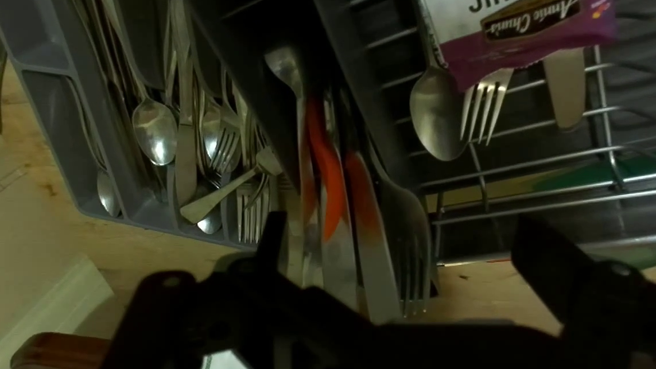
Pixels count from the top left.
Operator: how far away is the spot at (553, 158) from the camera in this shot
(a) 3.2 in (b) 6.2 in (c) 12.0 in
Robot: (c) 12.0 in
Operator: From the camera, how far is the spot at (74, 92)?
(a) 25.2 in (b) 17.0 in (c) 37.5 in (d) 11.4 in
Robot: (b) 17.0 in
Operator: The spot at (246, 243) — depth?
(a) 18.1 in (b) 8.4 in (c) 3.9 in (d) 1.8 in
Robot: (a) 18.1 in
